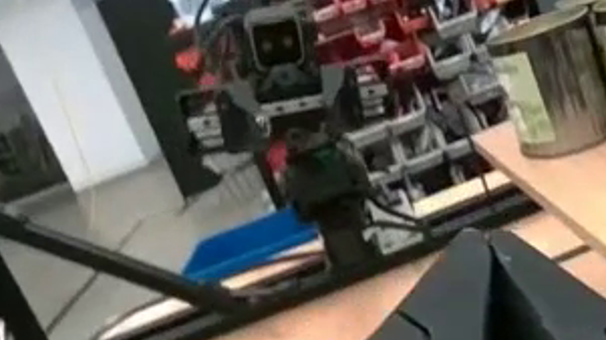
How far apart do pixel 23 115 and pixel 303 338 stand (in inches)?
194.49

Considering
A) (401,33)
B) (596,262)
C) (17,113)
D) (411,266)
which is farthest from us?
(17,113)

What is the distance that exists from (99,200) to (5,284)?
15.353 ft

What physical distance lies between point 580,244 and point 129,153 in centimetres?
485.8

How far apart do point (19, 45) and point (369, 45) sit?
3600mm

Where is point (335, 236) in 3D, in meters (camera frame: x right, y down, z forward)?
(0.039, 0.073, 0.732)

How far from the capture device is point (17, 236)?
72.7 cm

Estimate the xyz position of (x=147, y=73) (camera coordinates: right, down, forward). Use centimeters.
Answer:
(-103.6, -67.1, 471.2)

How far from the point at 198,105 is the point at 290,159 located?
156 millimetres

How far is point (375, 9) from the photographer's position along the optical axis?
7.556 feet

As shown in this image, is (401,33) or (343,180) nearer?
(343,180)

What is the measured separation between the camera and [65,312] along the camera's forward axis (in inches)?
148.55

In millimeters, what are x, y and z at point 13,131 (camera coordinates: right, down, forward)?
(-2075, -288, 5179)

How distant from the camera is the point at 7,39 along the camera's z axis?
511.7cm

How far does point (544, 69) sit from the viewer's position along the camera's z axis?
0.416 metres

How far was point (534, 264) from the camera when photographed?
86mm

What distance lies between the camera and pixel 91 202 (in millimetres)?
5288

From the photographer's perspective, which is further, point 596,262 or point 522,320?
point 596,262

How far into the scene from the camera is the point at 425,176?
93.88 inches

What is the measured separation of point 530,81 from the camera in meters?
0.424

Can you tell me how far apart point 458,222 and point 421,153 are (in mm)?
1639

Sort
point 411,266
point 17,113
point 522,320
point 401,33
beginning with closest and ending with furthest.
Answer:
point 522,320
point 411,266
point 401,33
point 17,113

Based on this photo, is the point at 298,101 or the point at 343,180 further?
the point at 343,180
